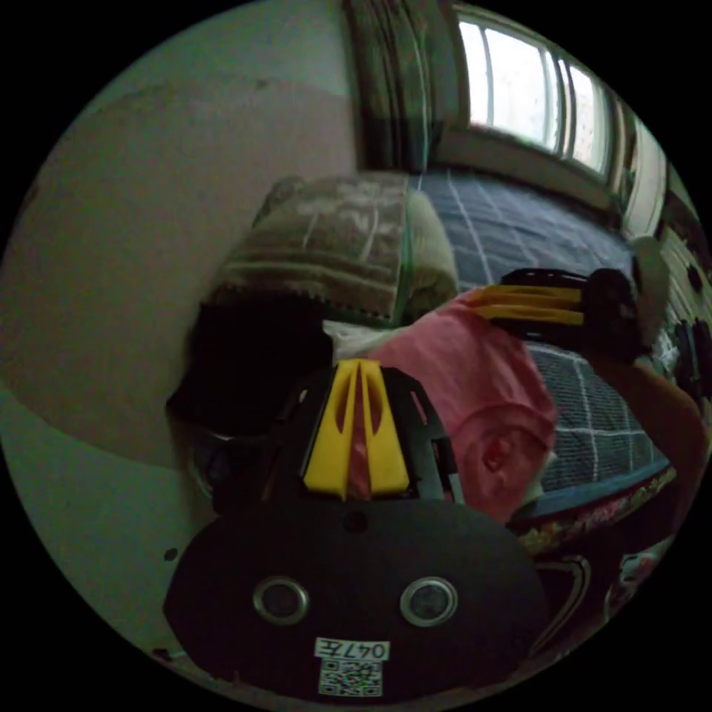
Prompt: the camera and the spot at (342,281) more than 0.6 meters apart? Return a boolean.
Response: false

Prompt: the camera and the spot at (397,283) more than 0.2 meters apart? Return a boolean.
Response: true

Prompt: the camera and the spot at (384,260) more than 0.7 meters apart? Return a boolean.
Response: false

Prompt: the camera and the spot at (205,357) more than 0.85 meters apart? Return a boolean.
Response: false

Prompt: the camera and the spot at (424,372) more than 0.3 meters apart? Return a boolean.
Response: false

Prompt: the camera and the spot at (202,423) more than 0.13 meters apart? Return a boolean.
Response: true

